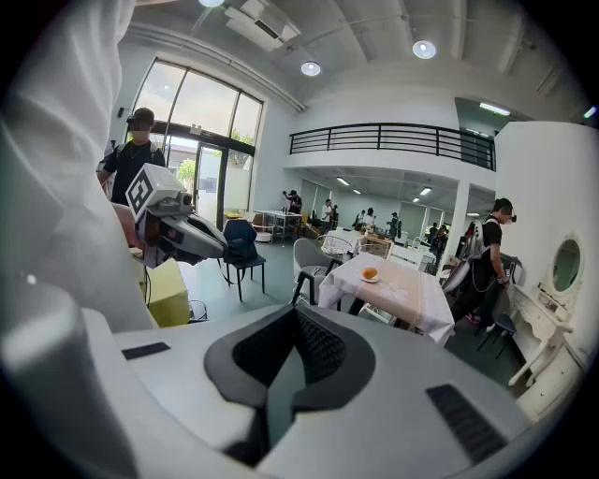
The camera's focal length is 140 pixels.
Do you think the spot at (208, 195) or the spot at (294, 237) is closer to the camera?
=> spot at (208, 195)
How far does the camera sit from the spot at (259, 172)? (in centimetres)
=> 434
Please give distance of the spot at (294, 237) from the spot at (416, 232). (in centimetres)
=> 593
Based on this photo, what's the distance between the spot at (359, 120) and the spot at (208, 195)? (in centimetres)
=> 495
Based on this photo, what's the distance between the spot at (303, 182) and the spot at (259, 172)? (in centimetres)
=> 235
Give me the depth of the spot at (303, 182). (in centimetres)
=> 612
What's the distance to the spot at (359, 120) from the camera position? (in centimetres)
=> 331
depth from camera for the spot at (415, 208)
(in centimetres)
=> 562
